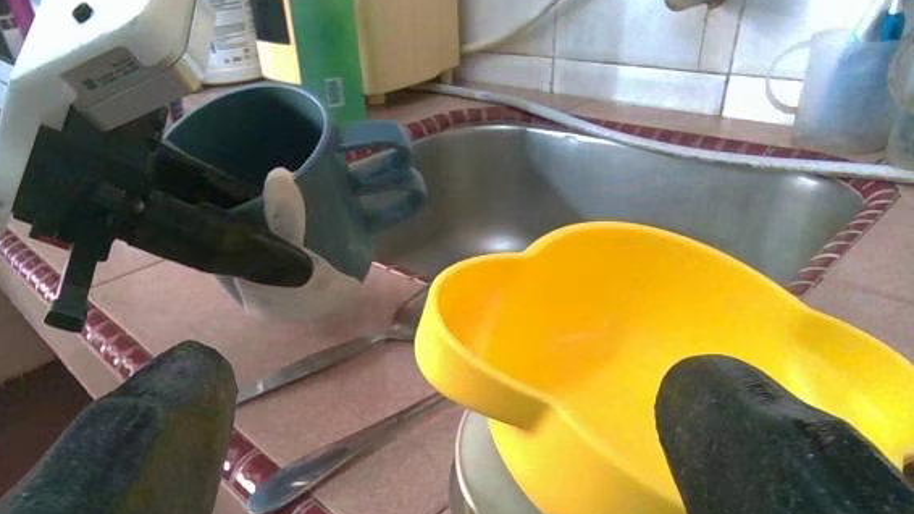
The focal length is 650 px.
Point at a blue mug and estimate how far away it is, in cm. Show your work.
Position in the image: (262, 126)
Edges: (228, 94), (398, 223)
Apparent size = sqrt((398 - 228)**2 + (223 - 94)**2) = 213 px
Actual size ~ 9.6 cm
Depth = focal length * actual size / apparent size = 650 * 9.6 / 213 = 29.3 cm
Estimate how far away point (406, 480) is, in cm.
24.7
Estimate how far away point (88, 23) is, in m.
0.17
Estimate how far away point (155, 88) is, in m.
0.18
